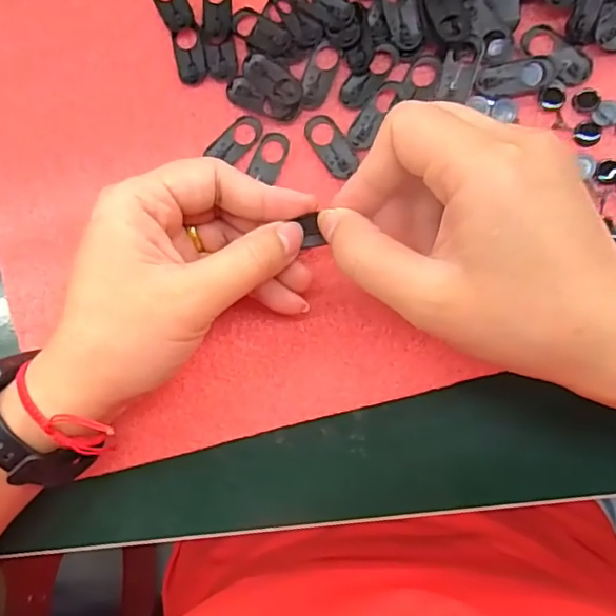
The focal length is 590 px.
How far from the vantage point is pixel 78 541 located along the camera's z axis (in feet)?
0.893

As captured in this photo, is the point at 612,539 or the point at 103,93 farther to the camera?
the point at 612,539

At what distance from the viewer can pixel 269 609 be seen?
0.830ft

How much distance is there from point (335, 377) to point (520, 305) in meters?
0.096

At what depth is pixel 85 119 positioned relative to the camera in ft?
0.918

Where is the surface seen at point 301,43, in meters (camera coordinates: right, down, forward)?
(-0.004, -0.119, 0.272)

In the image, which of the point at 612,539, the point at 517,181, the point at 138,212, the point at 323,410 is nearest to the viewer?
the point at 517,181

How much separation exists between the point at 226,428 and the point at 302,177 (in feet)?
0.396

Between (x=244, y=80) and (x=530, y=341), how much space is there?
0.170 m

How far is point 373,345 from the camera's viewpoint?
269 mm

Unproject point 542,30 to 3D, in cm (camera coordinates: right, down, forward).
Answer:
(9.8, -11.8, 27.0)

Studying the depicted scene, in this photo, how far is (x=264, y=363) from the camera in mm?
271

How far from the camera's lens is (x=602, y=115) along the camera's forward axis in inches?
10.52

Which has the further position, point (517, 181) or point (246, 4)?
point (246, 4)

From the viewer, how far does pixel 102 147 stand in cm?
28.0

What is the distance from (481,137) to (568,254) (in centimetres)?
4.5

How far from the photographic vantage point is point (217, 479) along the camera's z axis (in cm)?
27.6

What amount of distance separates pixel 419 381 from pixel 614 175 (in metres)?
0.117

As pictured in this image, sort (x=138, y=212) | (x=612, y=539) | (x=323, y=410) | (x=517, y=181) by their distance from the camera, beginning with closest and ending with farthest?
1. (x=517, y=181)
2. (x=138, y=212)
3. (x=323, y=410)
4. (x=612, y=539)

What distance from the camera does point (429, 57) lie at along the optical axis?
270 mm

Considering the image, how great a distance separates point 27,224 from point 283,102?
0.138 meters

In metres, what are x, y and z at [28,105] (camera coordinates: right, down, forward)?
(-0.139, -0.100, 0.281)

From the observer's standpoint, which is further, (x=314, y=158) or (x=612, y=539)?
(x=612, y=539)
